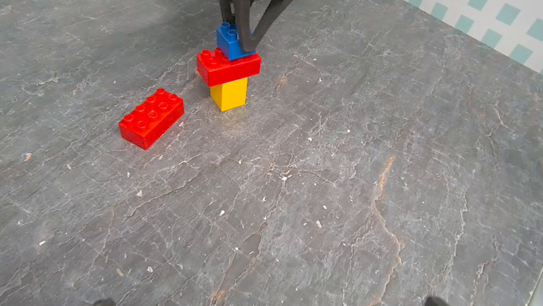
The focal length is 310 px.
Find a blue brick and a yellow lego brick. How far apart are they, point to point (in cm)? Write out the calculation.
Blue brick: at (227, 35), depth ≈ 30.9 cm
Yellow lego brick: at (227, 94), depth ≈ 34.1 cm
Offset in the image plane ≈ 5.0 cm
Depth offset = 34.1 - 30.9 = 3.2 cm
Total distance = sqrt(offset in the image plane^2 + depth offset^2) = sqrt(5.0^2 + 3.2^2) = 5.9 cm
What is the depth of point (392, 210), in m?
0.297
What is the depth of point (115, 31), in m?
0.438
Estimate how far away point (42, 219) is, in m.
0.248
